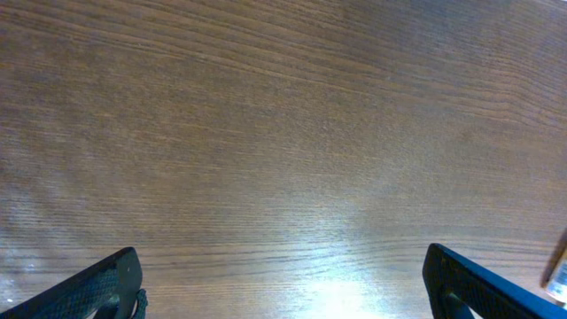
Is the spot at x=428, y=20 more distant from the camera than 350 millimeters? No
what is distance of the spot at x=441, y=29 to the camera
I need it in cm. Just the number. 24.1
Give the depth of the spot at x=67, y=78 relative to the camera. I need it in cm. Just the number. 18.0
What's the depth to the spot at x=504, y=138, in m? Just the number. 0.290
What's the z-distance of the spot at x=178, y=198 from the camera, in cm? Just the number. 21.7
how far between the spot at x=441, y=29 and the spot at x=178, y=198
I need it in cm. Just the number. 25.5
